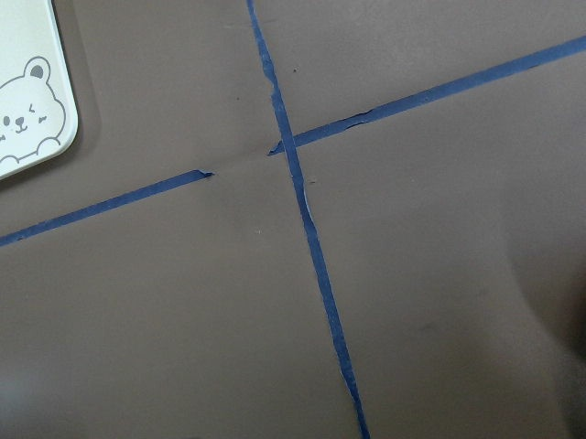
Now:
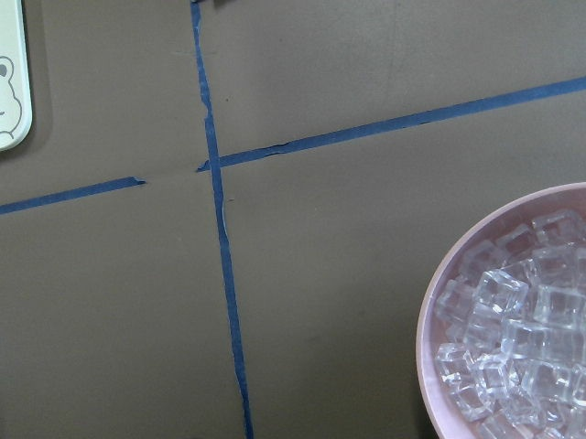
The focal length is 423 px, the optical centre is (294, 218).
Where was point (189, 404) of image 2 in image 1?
[293, 411]
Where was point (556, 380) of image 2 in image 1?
out of view
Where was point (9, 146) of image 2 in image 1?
[57, 153]
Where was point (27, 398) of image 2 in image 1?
[111, 420]
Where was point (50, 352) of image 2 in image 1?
[130, 369]
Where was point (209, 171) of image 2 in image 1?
[283, 153]
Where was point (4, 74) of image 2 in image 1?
[40, 75]
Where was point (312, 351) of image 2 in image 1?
[429, 340]
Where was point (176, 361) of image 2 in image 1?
[272, 366]
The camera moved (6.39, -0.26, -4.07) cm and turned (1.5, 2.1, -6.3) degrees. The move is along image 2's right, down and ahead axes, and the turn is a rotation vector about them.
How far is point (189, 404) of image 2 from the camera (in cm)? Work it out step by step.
Same point in image 1: (293, 411)
Lens distortion: small
With the camera's turn undone = (293, 411) rotated by (-1.5, -2.1, 6.3) degrees = (255, 423)
Disparity in x = 255 - 189 = 66 px
Pixels from centre = 255 - 294 = -39 px
Depth = (focal length · move right - pixels from centre · move ahead) / disparity = (423 · 6.39 - (-39) · (-4.07)) / 66 = (2702.97 - 158.73) / 66 = 2544.24 / 66 = 38.5 cm
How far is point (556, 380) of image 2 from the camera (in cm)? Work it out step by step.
Same point in image 1: out of view, so can't triangulate
Depth by eye ≈ 27.0 cm
